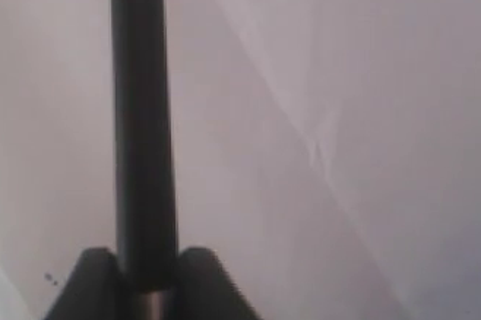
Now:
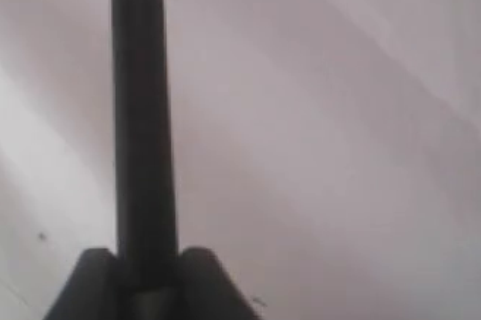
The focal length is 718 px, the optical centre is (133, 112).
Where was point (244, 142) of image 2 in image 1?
[85, 111]
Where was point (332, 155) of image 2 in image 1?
hidden
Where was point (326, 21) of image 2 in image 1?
[195, 6]
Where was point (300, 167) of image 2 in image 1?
hidden
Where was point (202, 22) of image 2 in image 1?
out of view
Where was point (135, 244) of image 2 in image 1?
on the gripper
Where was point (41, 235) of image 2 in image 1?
out of view
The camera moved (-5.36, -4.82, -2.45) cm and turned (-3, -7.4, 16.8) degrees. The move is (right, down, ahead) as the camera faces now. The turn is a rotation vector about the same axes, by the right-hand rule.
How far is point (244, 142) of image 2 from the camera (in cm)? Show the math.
Same point in image 1: (85, 111)
Lens distortion: small
Corrected for the turn = (85, 111) rotated by (3, 7.4, -16.8) degrees = (173, 74)
Shift in x = 173 - 244 = -71 px
Pixels from centre = 173 - 133 = 40 px
Depth = (focal length · move right - pixels from centre · move ahead) / shift = (718 · (-5.36) - 40 · (-2.45)) / (-71) = (-3848.48 - (-98)) / (-71) = -3750.48 / (-71) = 52.8 cm
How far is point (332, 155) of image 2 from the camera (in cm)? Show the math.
Same point in image 1: hidden, so can't triangulate
Depth by eye ≈ 51.5 cm
